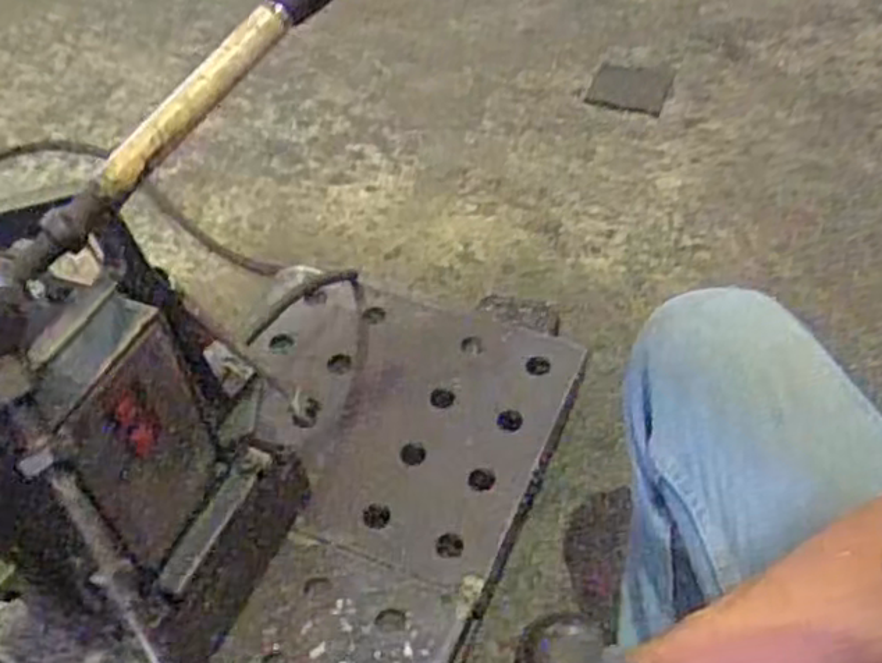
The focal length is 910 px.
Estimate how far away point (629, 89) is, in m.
1.30
